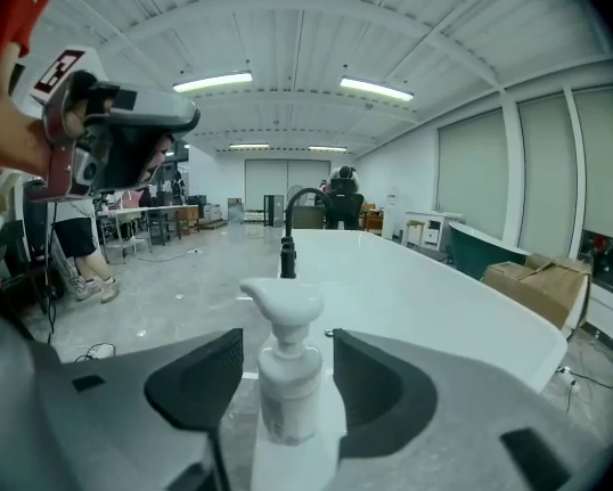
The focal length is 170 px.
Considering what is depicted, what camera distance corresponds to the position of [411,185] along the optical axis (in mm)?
3683

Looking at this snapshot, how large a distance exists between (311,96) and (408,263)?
131.26 inches

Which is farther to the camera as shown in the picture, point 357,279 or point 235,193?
point 235,193

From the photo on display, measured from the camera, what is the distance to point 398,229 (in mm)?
4229

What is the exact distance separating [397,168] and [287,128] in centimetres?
306.3

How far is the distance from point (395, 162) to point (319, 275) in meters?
4.273

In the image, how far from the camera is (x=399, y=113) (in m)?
2.833

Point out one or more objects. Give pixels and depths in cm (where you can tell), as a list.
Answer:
- tub (432,292): 69.1 cm
- bottle (286,392)

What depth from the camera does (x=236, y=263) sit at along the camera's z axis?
232.4 centimetres

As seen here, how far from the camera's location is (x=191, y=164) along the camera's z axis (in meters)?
5.418

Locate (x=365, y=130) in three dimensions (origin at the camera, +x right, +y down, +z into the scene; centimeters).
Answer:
(162.0, -304.5, 405.4)

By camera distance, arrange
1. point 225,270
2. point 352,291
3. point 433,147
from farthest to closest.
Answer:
point 433,147 > point 225,270 > point 352,291

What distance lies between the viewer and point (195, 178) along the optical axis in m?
5.623

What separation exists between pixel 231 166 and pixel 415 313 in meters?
6.588

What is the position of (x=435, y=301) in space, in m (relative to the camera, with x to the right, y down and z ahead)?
(0.576, 0.240, 0.660)

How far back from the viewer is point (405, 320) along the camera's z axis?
2.658ft

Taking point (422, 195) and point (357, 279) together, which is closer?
point (357, 279)

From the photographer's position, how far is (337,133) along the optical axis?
14.600ft
